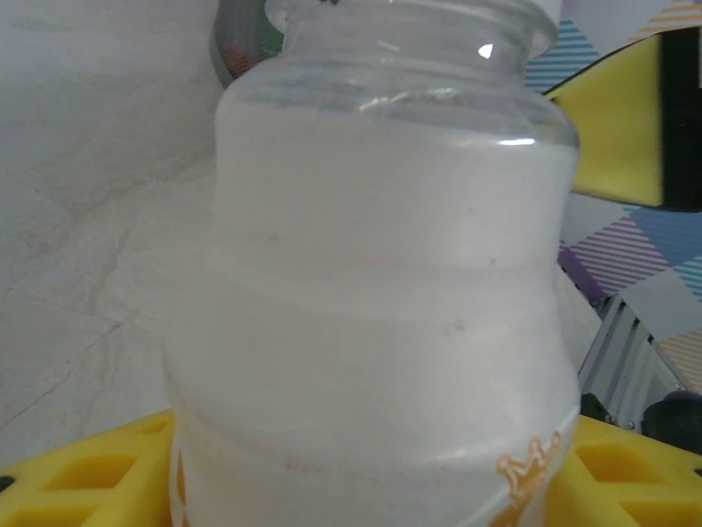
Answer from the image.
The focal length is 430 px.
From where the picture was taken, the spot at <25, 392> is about 21.9 centimeters away.
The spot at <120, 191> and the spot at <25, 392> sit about 14.0 centimeters from each other.
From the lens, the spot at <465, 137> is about 6.0 centimeters away.
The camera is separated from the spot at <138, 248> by 28.4 centimeters.
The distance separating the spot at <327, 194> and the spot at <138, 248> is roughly 26.0 centimeters.
